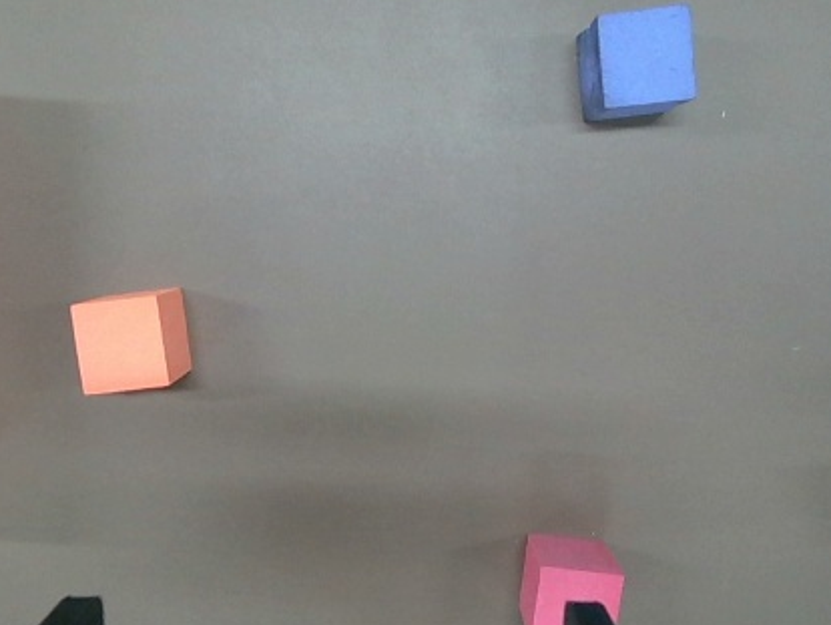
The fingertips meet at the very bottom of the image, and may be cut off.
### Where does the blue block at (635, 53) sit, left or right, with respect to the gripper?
I'm going with right.

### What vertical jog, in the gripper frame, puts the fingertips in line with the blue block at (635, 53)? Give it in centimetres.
20 cm up.

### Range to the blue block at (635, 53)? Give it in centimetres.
Its depth is about 49 cm.

